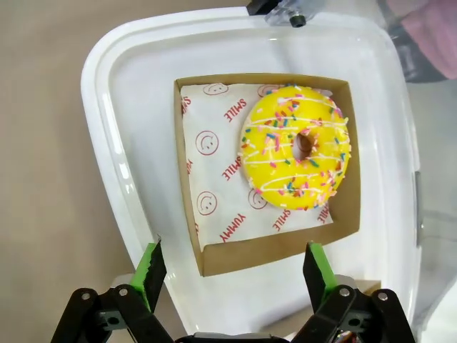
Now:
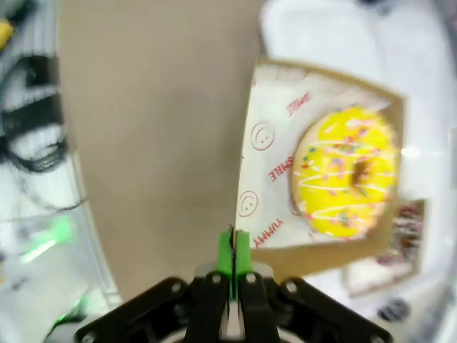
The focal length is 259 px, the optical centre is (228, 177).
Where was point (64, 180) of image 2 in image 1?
out of view
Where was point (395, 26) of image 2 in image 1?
[318, 35]
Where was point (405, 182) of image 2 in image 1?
[346, 266]
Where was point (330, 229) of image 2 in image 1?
moved
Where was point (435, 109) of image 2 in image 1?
[386, 151]
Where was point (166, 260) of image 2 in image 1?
out of view
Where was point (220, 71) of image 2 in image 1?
[30, 172]
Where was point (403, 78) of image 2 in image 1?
hidden
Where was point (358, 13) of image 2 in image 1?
[247, 24]
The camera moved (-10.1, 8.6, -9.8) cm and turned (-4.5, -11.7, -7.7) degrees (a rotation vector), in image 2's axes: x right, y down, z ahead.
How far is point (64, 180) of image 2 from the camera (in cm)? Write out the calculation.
Match in image 1: out of view, so can't triangulate
Depth by eye ≈ 42.1 cm
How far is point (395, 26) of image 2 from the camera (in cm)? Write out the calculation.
Match in image 1: (318, 35)
Lens distortion: too large to triangulate
Depth by eye ≈ 27.0 cm
